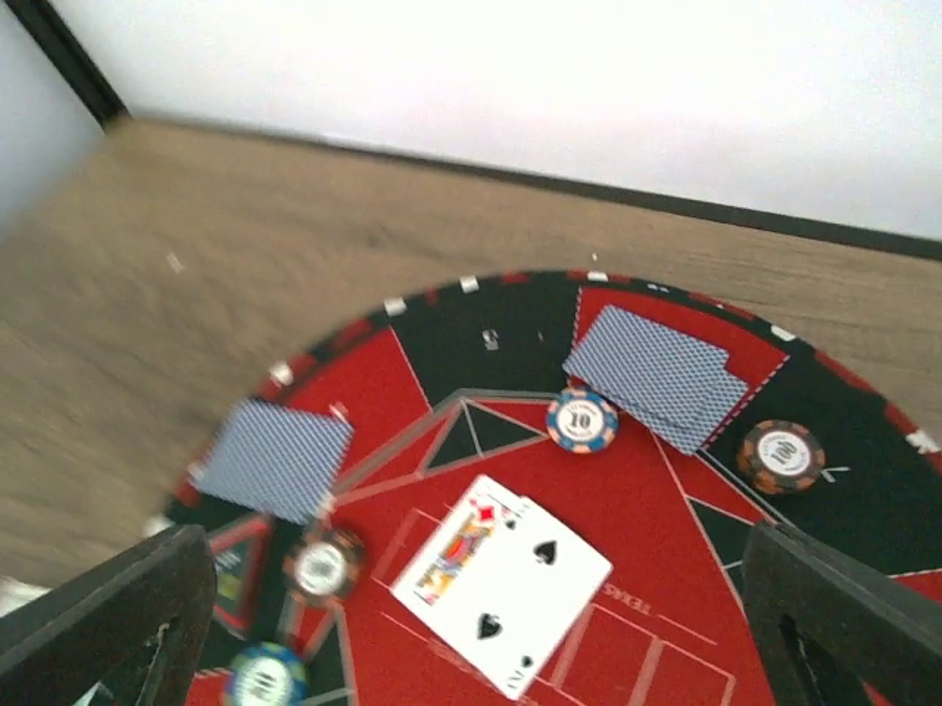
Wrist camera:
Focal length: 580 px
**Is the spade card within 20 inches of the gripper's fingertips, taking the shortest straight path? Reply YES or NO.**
YES

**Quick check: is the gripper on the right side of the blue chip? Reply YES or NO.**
NO

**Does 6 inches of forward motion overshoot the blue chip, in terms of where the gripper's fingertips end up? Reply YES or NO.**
NO

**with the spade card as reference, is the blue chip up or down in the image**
up

